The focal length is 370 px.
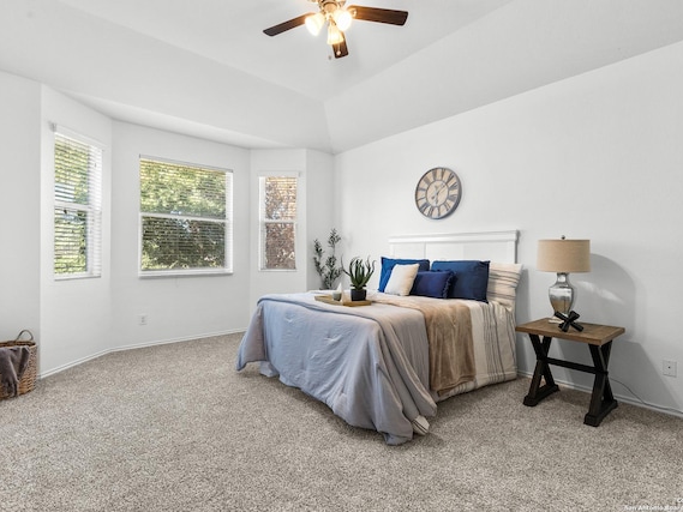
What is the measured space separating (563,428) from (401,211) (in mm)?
2918

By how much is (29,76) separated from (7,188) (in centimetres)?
100

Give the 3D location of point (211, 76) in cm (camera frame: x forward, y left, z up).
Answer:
(380, 132, 183)

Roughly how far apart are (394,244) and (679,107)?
9.36 ft

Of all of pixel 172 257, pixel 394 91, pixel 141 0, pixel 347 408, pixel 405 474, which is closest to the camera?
pixel 405 474

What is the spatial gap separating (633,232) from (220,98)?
13.4ft

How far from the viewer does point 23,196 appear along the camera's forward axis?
3233mm

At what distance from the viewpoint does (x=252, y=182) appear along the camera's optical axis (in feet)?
17.9

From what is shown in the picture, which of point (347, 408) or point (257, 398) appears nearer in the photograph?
point (347, 408)

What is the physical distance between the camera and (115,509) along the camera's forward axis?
1.62 m

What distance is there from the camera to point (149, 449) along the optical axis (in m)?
2.13

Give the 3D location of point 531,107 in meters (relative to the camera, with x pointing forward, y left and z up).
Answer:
(3.43, -1.75, 1.37)

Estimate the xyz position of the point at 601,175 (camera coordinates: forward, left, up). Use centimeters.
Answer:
(298, -209, 65)

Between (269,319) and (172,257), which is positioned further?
(172,257)

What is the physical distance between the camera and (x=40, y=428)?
2397 millimetres

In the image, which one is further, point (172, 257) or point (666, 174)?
point (172, 257)

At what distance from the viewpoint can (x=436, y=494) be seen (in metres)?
1.72

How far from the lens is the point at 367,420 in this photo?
2306 mm

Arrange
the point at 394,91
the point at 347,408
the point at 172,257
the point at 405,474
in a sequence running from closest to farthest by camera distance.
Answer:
1. the point at 405,474
2. the point at 347,408
3. the point at 394,91
4. the point at 172,257

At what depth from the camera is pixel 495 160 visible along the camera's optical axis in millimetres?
3717

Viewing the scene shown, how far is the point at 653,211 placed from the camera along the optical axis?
2.72m

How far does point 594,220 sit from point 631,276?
1.68ft

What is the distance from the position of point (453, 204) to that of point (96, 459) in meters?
3.65
